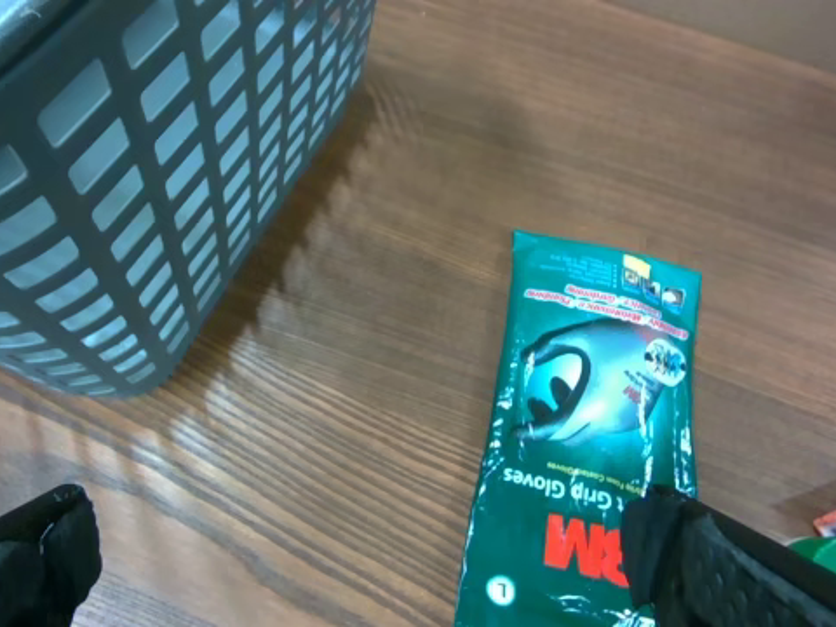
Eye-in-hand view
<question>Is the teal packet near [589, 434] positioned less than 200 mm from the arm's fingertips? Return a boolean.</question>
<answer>False</answer>
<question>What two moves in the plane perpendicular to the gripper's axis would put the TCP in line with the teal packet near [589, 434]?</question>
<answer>Right 139 mm / down 152 mm</answer>
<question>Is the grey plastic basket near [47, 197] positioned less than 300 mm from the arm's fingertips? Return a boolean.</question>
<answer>True</answer>
